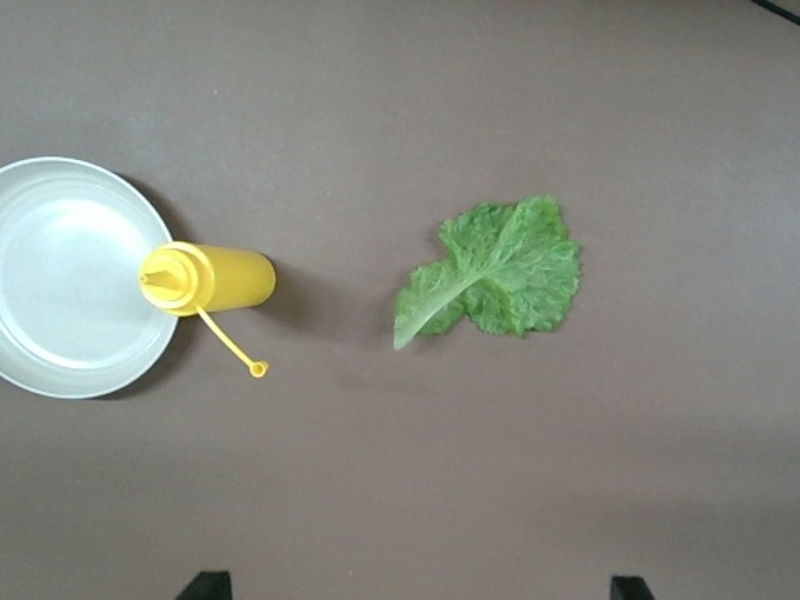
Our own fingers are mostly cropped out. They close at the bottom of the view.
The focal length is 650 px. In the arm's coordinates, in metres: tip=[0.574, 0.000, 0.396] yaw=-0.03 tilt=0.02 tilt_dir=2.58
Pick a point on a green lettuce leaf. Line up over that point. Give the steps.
Green lettuce leaf: at (507, 274)
Where the gripper would land: (461, 376)
Gap right in the picture ~ 0.039 m
Gap up in the picture ~ 0.088 m
Picture right, in the arm's axes = (cos(yaw), sin(yaw)) = (cos(-0.03), sin(-0.03)) = (1.000, -0.030)
Picture up, in the arm's axes = (-sin(yaw), cos(yaw)) = (0.030, 1.000)
Move = gap right * picture right + gap up * picture up = 0.039 * (1.000, -0.030) + 0.088 * (0.030, 1.000) = (0.042, 0.087) m
New position = tip + move = (0.574, 0.000) + (0.042, 0.087) = (0.616, 0.087) m
Distance to move = sqrt(0.042**2 + 0.087**2) = 0.097 m
Already lined up (within 0.02 m)? 0.097 >= 0.02, so no
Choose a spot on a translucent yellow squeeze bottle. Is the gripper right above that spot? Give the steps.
Translucent yellow squeeze bottle: at (189, 279)
Where the gripper would land: (461, 376)
Gap right in the picture ~ -0.166 m
Gap up in the picture ~ 0.084 m
Picture right, in the arm's axes = (cos(yaw), sin(yaw)) = (cos(-0.03), sin(-0.03)) = (1.000, -0.030)
Picture up, in the arm's axes = (-sin(yaw), cos(yaw)) = (0.030, 1.000)
Move = gap right * picture right + gap up * picture up = -0.166 * (1.000, -0.030) + 0.084 * (0.030, 1.000) = (-0.163, 0.089) m
New position = tip + move = (0.574, 0.000) + (-0.163, 0.089) = (0.411, 0.089) m
Distance to move = sqrt((-0.163)**2 + 0.089**2) = 0.186 m
Lined up (within 0.02 m)? 0.186 >= 0.02, so no
